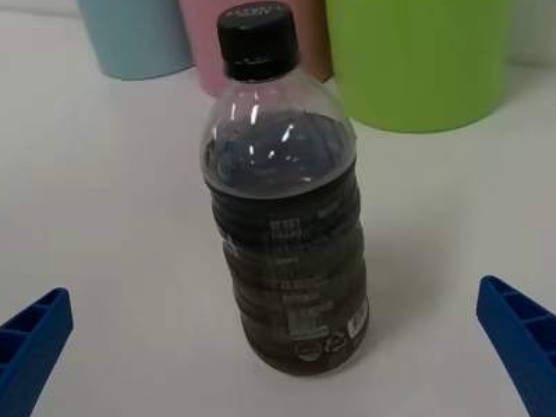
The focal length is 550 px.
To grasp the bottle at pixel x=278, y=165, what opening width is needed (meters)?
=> 0.063 meters
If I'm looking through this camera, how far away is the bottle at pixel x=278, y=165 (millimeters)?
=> 217 millimeters
